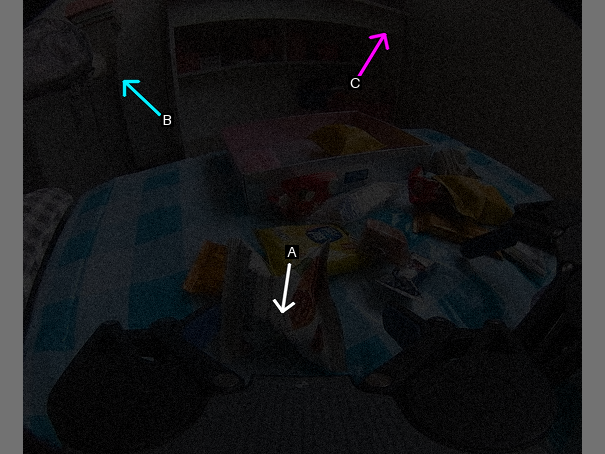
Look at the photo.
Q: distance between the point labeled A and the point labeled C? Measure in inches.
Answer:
53.2in
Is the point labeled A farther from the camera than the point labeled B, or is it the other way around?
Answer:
the point labeled B
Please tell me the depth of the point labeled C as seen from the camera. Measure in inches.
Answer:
35.8in
